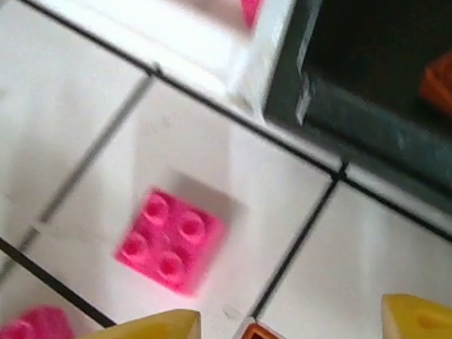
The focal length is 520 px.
Question: in the image, relative to the pink lego @ (168, 239), is the black bin @ (431, 137) left or right?
Answer: right

Question: In the image, is the pink lego @ (168, 239) down or up with respect to the black bin @ (431, 137)?
Answer: down

Question: In the robot's view, is the pink lego @ (168, 239) narrower than 2 centimetres?
Answer: nope

